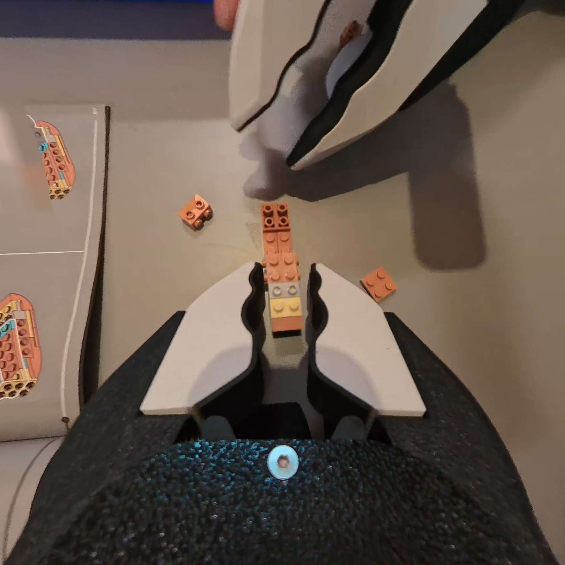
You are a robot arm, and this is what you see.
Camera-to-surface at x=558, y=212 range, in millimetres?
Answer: Approx. 167 millimeters
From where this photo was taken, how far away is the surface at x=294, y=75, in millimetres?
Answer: Approx. 176 millimeters
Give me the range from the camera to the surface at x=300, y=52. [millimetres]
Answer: Approx. 97 millimeters
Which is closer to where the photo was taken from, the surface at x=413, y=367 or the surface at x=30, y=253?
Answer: The surface at x=413, y=367
